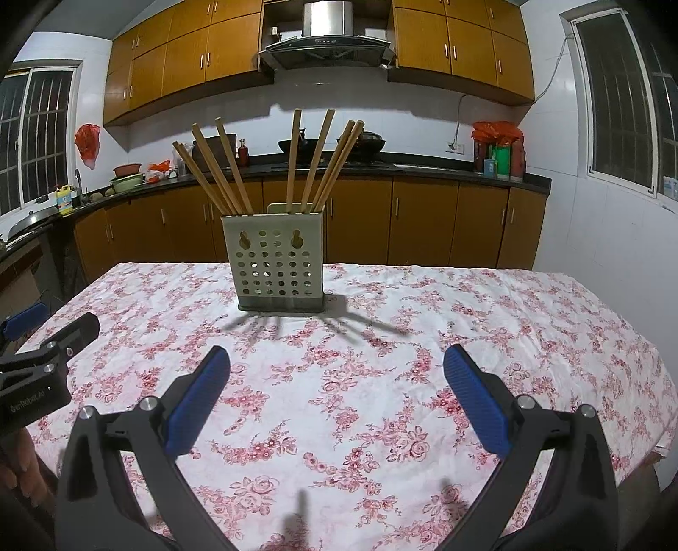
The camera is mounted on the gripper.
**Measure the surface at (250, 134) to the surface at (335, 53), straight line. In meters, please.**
0.93 meters.

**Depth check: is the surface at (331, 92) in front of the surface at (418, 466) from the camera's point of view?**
No.

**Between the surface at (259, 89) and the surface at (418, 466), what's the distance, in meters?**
2.31 meters.

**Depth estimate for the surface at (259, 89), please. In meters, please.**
1.62 meters.

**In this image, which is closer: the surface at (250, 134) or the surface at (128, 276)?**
The surface at (128, 276).

